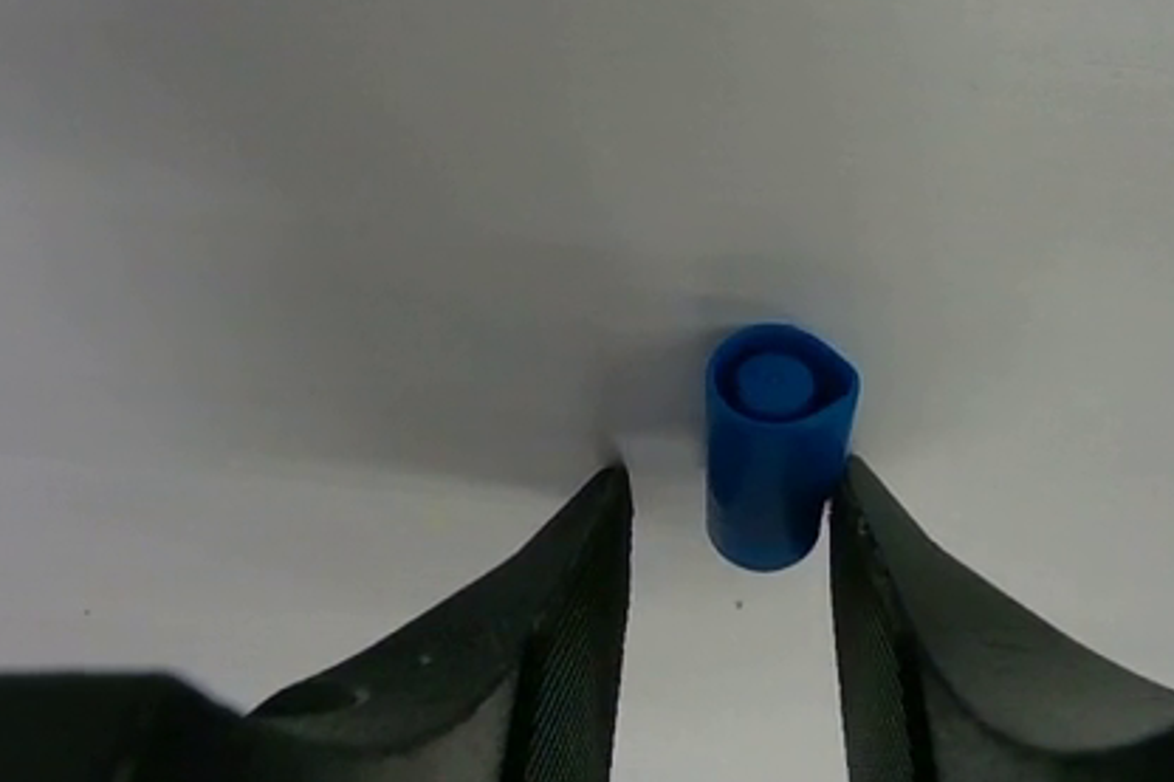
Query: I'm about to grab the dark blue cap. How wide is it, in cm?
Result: ~1.7 cm
